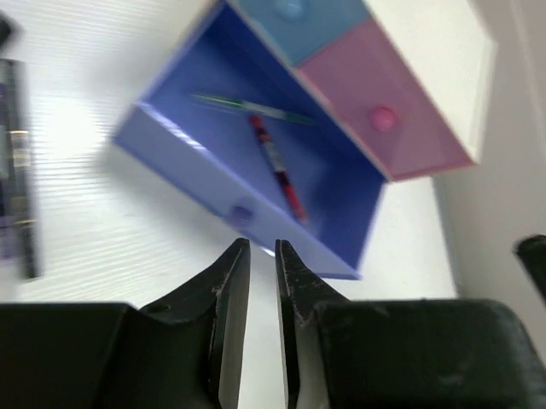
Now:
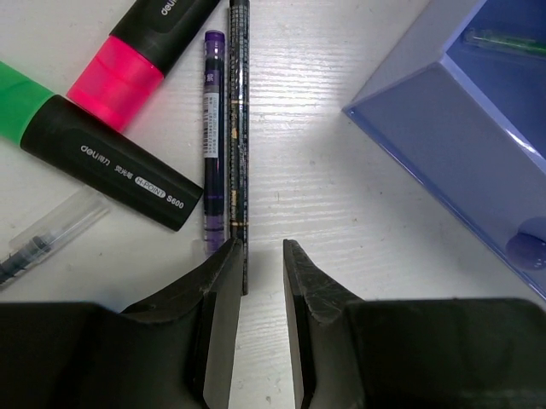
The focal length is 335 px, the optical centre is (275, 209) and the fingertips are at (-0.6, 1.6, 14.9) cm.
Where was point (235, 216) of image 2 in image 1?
[21, 216]
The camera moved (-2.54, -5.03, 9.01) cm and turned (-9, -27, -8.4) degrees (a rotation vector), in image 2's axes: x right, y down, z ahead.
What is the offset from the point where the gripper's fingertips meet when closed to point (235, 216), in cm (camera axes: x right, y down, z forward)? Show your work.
Same point in image 1: (21, 216)
Lens distortion: small
Corrected for the turn = (21, 216) rotated by (9, 27, 8.4) degrees = (218, 146)
Shift in y = 146 − 216 = -70 px
Pixels from centre = 146 − 209 = -63 px
Depth = (focal length × move down − pixels from centre × move ahead) / shift = (335 × (-5.03) − (-63) × 9.01) / (-70) = (-1685.05 − (-567.63)) / (-70) = -1117.42 / (-70) = 16.0 cm
Right of the camera = (x − centre x) × depth / focal length = (235 − 275) × 16.0 / 335 = -1.9 cm
Down from the camera = (y − centre y) × depth / focal length = (216 − 209) × 16.0 / 335 = 0.3 cm
From the fingertips = (right, down, depth) − fingertips = (-1.9, 0.3, 16.0) − (-0.6, 1.6, 14.9) = (-1.3, -1.3, 1.1) cm
Would closing now pinch that exact spot? no
